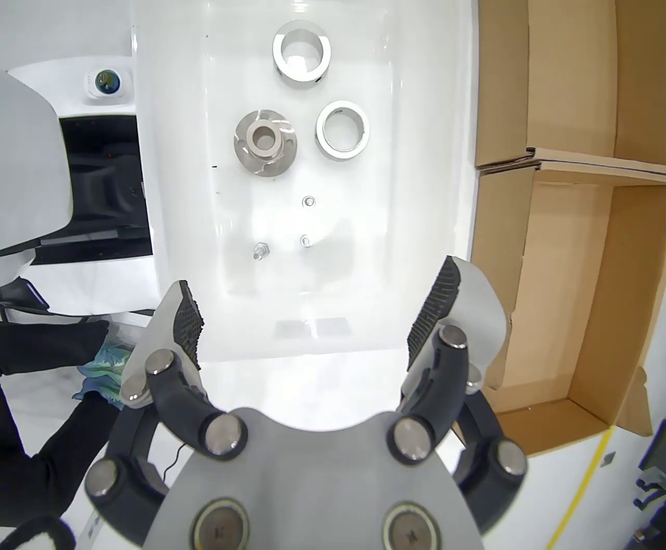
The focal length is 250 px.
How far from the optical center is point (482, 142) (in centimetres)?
23.7

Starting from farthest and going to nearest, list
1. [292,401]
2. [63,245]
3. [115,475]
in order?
[63,245] → [292,401] → [115,475]

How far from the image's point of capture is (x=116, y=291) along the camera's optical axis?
1.933 feet

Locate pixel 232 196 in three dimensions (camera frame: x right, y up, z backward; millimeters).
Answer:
(-82, 67, -237)

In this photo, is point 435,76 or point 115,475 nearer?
point 115,475

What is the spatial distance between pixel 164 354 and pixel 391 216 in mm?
230

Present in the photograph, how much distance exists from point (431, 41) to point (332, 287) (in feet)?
0.849

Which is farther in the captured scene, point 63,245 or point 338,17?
point 63,245

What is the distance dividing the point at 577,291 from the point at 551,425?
0.588 feet

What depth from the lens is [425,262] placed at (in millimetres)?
272

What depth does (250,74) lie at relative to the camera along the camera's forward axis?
0.701 feet

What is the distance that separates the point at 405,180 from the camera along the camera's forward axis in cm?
24.9

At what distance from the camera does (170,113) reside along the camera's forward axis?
215 millimetres

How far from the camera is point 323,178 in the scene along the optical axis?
0.789 ft

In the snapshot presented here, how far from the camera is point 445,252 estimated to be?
27.1 centimetres

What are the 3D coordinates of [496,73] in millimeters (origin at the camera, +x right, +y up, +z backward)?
(161, 175, -206)

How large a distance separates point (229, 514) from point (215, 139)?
254 millimetres

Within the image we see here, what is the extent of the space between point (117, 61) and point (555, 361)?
927mm

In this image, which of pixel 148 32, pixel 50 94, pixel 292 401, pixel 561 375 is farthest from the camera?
pixel 50 94

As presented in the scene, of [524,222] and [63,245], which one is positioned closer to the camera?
[524,222]

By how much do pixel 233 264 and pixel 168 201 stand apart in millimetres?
83

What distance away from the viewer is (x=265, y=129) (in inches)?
8.13

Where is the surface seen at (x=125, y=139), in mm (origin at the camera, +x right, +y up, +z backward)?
(-432, 287, -542)
